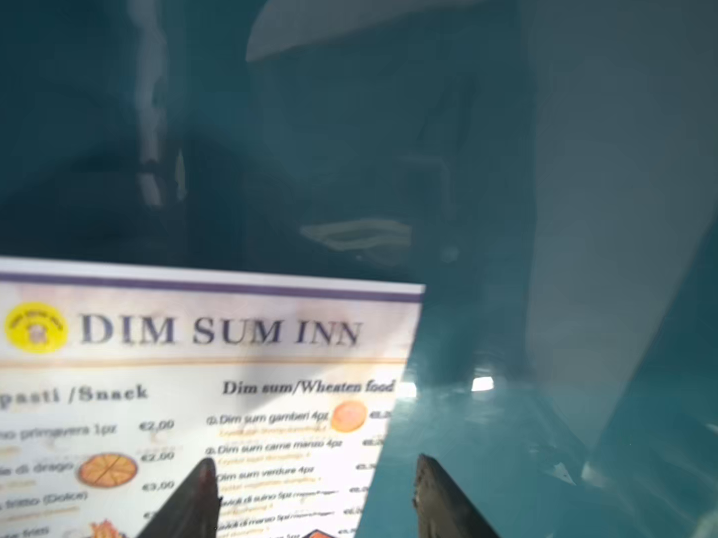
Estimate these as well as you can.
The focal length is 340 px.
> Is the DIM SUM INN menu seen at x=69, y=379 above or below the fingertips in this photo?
Above
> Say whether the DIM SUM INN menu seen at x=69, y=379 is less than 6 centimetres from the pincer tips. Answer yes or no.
No
